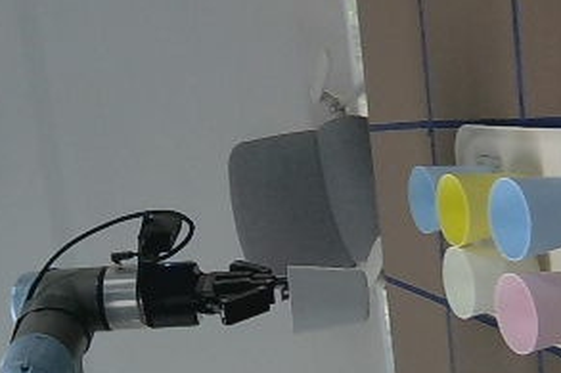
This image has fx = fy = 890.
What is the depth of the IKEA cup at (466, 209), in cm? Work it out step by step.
True size ≈ 7.4 cm
Edge pixels: (464, 246), (469, 173)
Apparent size = √((469 − 464)² + (246 − 173)²) = 73 px
Distance = focal length × true size ÷ apparent size = 890 × 7.4 ÷ 73 = 90.2 cm
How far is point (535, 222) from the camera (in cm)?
77.0
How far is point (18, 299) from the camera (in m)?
0.976
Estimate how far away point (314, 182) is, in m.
2.333
